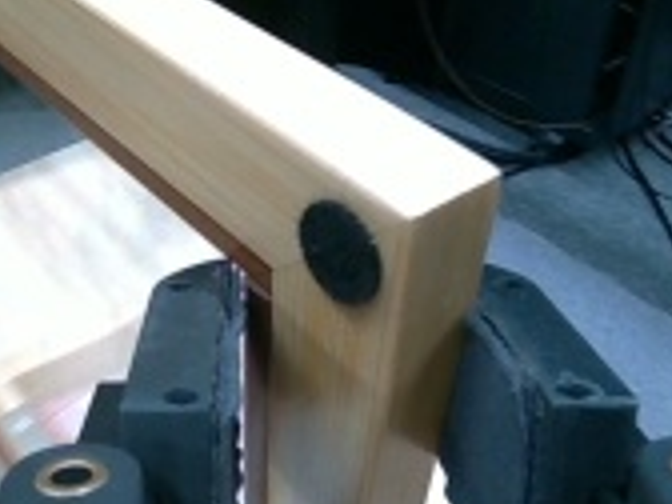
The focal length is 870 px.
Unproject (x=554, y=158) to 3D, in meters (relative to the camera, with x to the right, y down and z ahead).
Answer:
(0.417, -0.182, 1.732)

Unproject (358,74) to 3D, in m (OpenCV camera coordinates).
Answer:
(0.039, -0.352, 1.739)

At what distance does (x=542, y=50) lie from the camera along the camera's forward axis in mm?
1593

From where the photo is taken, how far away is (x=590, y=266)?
1.522 m

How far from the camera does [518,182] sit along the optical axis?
1.699 metres

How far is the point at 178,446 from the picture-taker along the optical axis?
0.072 m

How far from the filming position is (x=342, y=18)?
1.635 m

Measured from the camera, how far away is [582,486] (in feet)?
0.246

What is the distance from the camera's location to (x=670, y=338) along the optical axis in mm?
1400

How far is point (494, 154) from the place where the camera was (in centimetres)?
172.0

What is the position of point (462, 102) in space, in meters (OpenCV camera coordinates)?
(0.243, -0.295, 1.748)

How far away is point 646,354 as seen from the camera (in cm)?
137.4
